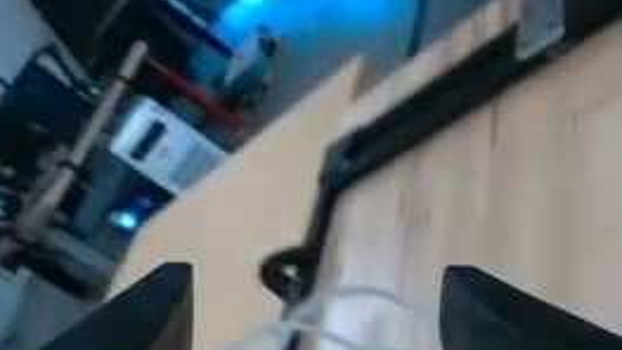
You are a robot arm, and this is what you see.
If you measured straight from the spot at pixel (521, 171) to the spot at pixel (166, 180) with a ruler, what would you get? Answer: Somewhere around 1.41m.
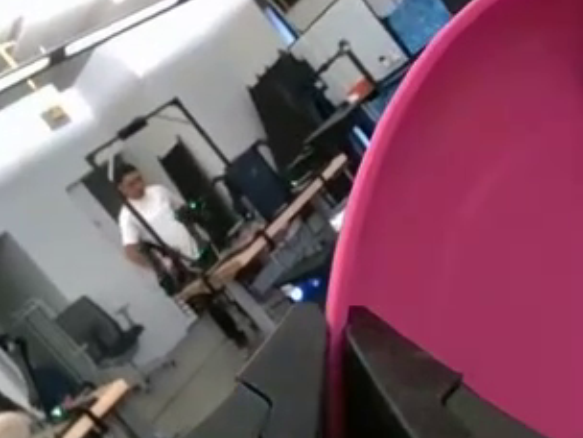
If you measured straight from the spot at pixel (259, 275) to the spot at pixel (557, 8) with a ruler, what would you get? Answer: Somewhere around 3.61m.
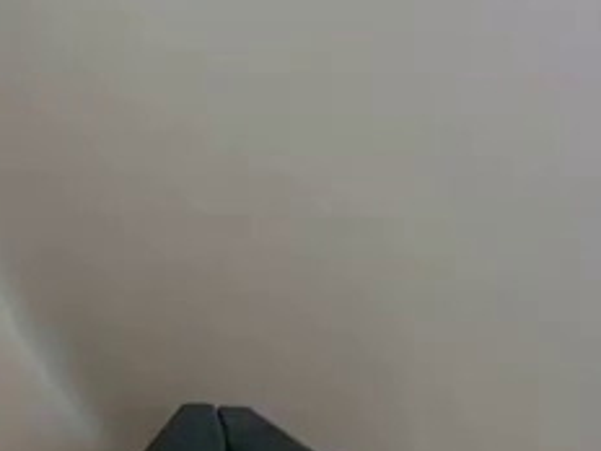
If you measured straight from the spot at pixel (120, 138) to the spot at pixel (371, 265) with a ruler, what would you get? Answer: Somewhere around 0.04m.
